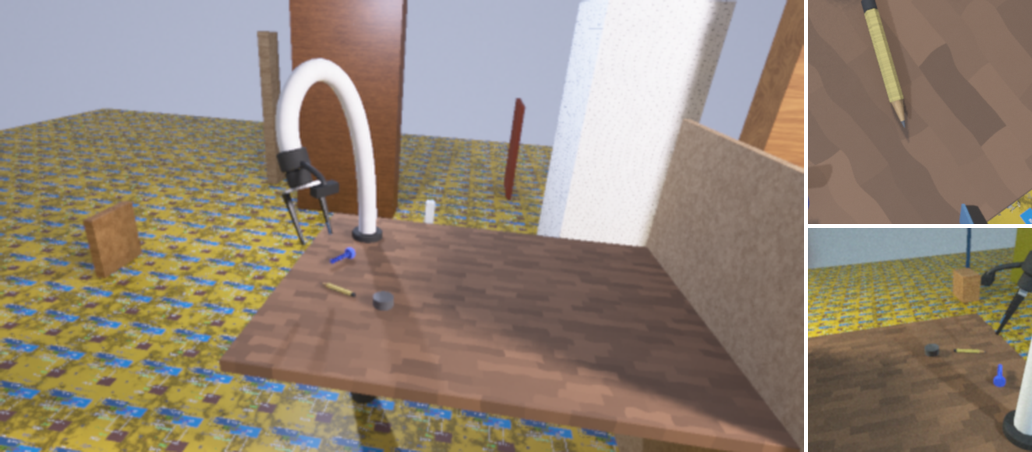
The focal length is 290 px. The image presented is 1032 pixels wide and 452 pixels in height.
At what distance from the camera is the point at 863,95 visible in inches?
8.78

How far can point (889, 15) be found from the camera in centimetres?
22.5

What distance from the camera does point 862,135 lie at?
0.731 ft

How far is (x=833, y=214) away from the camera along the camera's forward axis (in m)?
0.220

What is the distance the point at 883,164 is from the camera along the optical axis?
0.224 m

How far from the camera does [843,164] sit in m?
0.221

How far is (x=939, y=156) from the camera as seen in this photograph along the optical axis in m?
0.229

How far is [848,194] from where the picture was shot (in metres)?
0.221

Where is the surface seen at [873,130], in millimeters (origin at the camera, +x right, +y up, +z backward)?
(-36, -15, -224)

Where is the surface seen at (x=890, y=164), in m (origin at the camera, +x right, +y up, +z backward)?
(-0.023, -0.041, -0.225)

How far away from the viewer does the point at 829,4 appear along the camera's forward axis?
22.1 centimetres

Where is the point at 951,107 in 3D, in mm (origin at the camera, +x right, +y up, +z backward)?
(23, 3, -230)
